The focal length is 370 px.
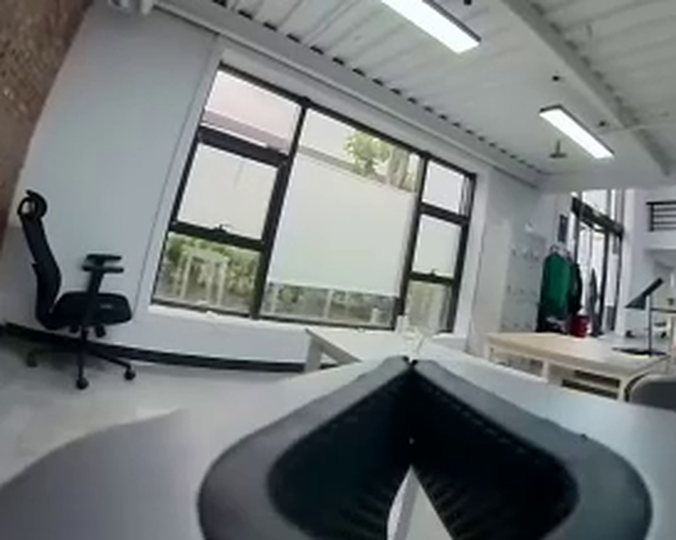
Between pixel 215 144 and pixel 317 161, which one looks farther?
pixel 317 161

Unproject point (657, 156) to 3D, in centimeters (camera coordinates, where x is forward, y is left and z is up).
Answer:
(312.9, -360.5, 112.4)

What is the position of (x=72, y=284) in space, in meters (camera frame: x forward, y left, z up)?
(2.533, 1.922, -0.183)

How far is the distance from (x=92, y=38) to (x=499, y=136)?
4287 mm

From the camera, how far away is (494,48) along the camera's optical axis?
2318mm

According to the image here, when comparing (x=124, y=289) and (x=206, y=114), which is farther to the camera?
(x=206, y=114)

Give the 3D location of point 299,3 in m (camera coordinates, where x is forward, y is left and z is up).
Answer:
(2.355, 0.357, 1.978)

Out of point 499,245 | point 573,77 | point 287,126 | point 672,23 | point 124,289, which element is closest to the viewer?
point 672,23

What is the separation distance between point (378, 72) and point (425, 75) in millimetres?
465

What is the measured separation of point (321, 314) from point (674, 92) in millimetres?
3947

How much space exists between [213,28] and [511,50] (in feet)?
7.98

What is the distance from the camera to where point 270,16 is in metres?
2.60

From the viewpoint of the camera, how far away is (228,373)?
308.9 centimetres

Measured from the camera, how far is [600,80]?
2278 millimetres

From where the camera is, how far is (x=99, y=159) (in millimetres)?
2489

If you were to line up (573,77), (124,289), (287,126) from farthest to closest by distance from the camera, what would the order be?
(287,126), (124,289), (573,77)

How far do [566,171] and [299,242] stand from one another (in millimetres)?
3959

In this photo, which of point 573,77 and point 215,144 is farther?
point 215,144

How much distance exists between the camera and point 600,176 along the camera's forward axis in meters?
4.14

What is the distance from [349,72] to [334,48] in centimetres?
35.3

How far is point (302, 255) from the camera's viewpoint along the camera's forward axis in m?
3.71

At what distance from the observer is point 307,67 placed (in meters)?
3.01

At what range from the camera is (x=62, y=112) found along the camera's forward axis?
229.2 cm
